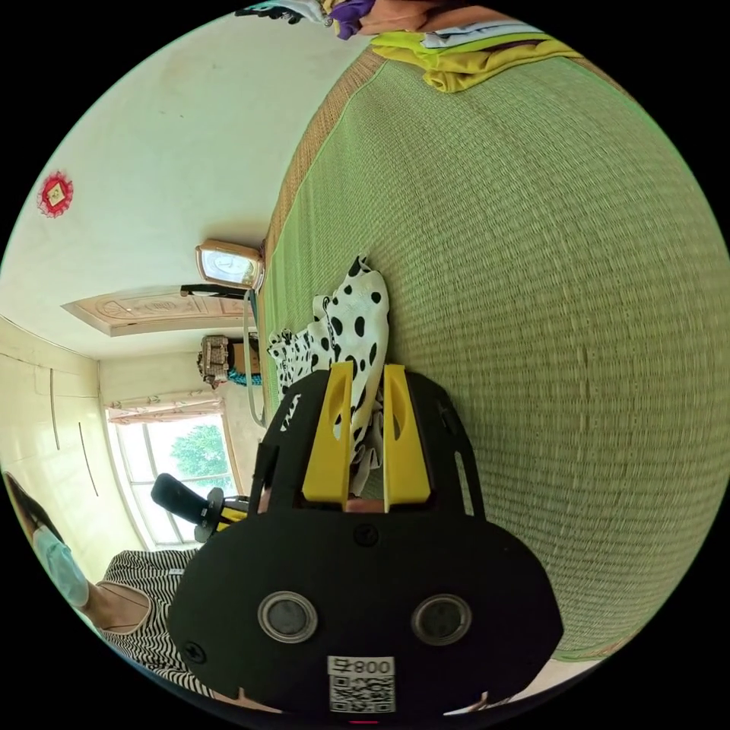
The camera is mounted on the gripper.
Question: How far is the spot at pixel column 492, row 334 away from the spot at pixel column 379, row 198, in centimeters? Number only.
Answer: 16.9

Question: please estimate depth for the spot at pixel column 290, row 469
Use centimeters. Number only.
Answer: 6.5

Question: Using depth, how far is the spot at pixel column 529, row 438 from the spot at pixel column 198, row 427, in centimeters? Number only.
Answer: 353.9

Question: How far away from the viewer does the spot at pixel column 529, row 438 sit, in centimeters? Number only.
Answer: 8.4

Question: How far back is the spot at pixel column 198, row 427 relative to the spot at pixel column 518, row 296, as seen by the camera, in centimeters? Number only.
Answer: 235.2

